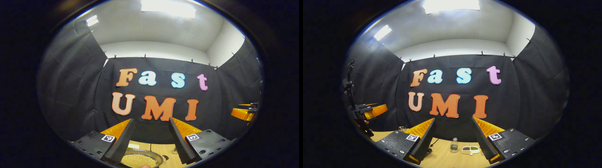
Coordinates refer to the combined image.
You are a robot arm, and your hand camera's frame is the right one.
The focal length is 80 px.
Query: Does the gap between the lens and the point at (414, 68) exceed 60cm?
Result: Yes
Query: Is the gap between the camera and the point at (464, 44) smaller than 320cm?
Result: Yes
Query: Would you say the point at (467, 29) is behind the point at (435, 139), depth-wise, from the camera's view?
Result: Yes
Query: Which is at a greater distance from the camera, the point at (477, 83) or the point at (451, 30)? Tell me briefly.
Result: The farther one is the point at (451, 30).
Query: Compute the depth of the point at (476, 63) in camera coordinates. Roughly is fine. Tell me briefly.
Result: That's 86cm.
